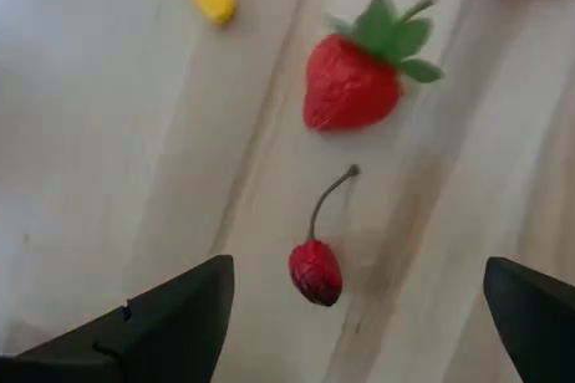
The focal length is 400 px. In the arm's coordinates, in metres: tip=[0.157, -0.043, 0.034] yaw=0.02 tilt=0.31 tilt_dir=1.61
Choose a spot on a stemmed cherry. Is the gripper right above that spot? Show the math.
Stemmed cherry: pixel (316, 270)
Where the gripper would land: (352, 249)
Gap right in the image: about -0.013 m
Gap up in the image: about -0.004 m
Image right, in the arm's axes = (cos(yaw), sin(yaw)) = (cos(0.02), sin(0.02)) = (1.000, 0.020)
Image up, in the arm's axes = (-sin(yaw), cos(yaw)) = (-0.020, 1.000)
Move = gap right * image right + gap up * image up = -0.013 * (1.000, 0.020) + (-0.004) * (-0.020, 1.000) = (-0.013, -0.004) m
New position = tip + move = (0.157, -0.043) + (-0.013, -0.004) = (0.144, -0.047) m
Distance to move = sqrt((-0.013)^2 + (-0.004)^2) = 0.014 m
Lined up (within 0.02 m)? 0.014 < 0.02, so yes
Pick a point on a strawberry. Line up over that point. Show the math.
Strawberry: pixel (352, 81)
Where the gripper would land: (352, 249)
Gap right in the image: about -0.002 m
Gap up in the image: about 0.055 m
Image right, in the arm's axes = (cos(yaw), sin(yaw)) = (cos(0.02), sin(0.02)) = (1.000, 0.020)
Image up, in the arm's axes = (-sin(yaw), cos(yaw)) = (-0.020, 1.000)
Move = gap right * image right + gap up * image up = -0.002 * (1.000, 0.020) + 0.055 * (-0.020, 1.000) = (-0.003, 0.055) m
New position = tip + move = (0.157, -0.043) + (-0.003, 0.055) = (0.154, 0.012) m
Distance to move = sqrt((-0.003)^2 + 0.055^2) = 0.055 m
Lined up before the move (within 0.02 m)? 0.055 >= 0.02, so no
